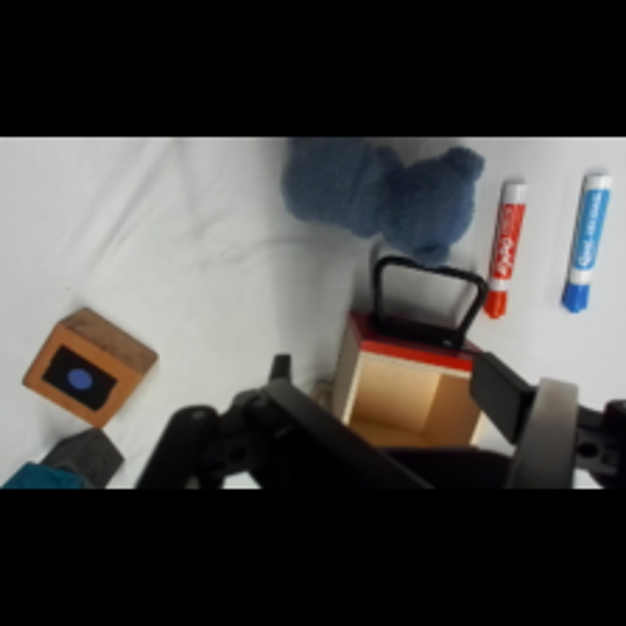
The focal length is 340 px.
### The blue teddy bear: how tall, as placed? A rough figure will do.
7 cm.

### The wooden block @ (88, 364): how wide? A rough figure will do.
9 cm.

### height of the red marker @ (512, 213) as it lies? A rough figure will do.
2 cm.

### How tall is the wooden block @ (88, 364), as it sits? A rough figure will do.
4 cm.

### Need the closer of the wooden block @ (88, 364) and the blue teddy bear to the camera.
The blue teddy bear.

